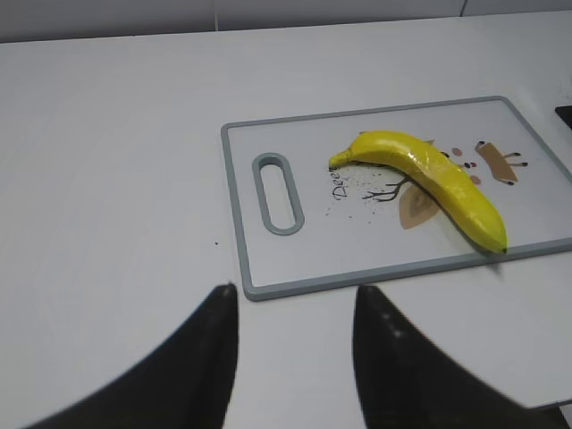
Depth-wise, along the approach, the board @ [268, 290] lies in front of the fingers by 217 millimeters.
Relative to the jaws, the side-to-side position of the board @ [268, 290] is 20 millimeters to the left.
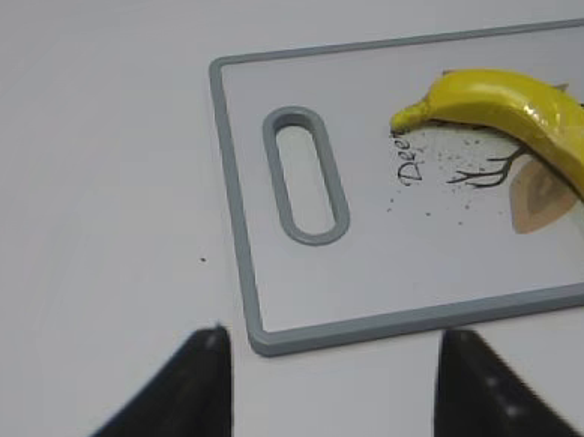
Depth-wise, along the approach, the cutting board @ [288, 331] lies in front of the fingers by 219 millimeters.
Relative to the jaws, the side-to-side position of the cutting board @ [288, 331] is 19 millimeters to the left.
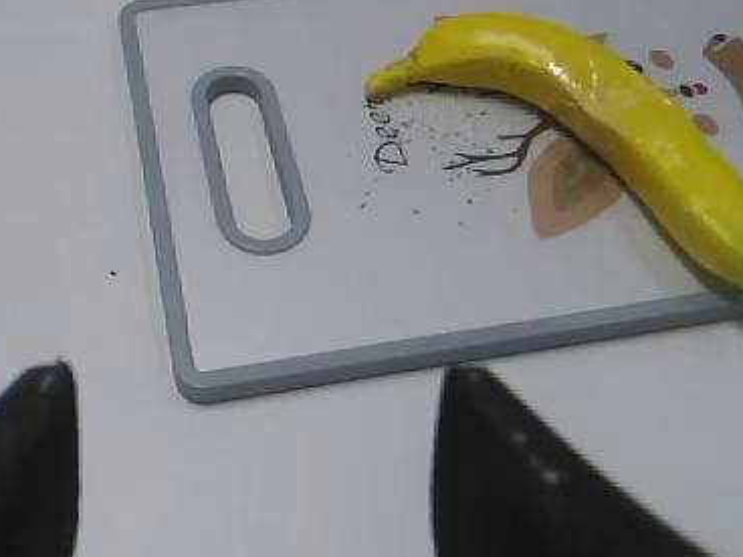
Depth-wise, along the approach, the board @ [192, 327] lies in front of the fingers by 237 millimeters.
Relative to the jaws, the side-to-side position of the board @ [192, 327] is 21 millimeters to the left.
